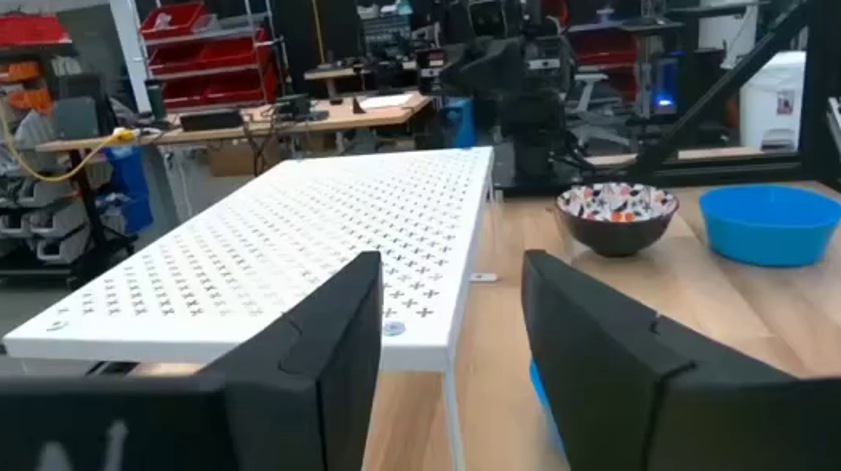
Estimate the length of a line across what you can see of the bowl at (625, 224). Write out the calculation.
True size: about 10.4 cm
Edges: (560, 219), (670, 219)
Size in pixels = 670 - 560 = 110 px
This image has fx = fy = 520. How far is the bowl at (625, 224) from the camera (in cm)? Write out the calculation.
Distance from the camera = focal length * true size / size in pixels = 520 * 10.4 / 110 = 49.2 cm
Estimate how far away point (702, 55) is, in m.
3.530
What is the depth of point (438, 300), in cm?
22.8
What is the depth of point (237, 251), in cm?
31.5
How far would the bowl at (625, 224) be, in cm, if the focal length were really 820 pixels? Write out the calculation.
Distance from the camera = focal length * true size / size in pixels = 820 * 10.4 / 110 = 77.5 cm
